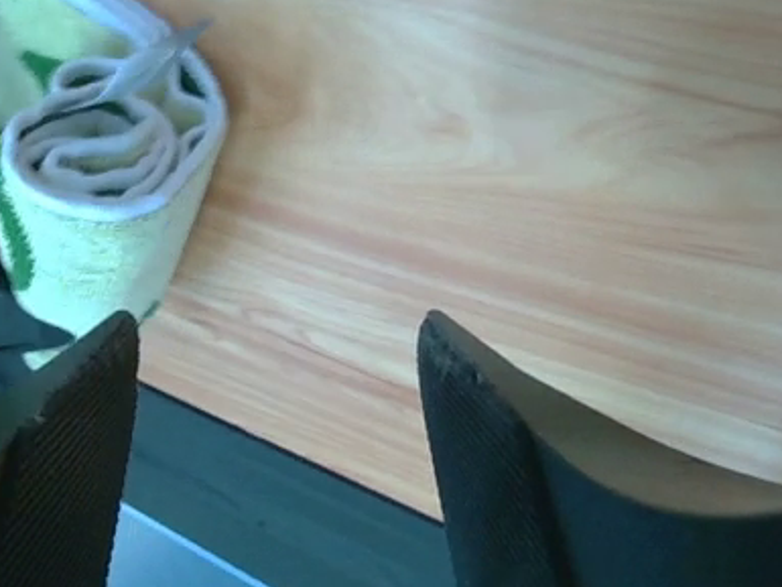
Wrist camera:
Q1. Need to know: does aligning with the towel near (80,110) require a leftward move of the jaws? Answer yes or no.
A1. yes

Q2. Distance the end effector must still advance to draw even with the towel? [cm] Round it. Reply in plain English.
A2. Around 9 cm to go.

